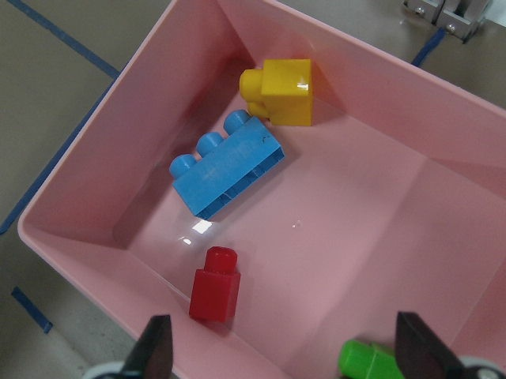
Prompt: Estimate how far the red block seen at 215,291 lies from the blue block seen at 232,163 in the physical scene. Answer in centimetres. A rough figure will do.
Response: Close to 11 centimetres.

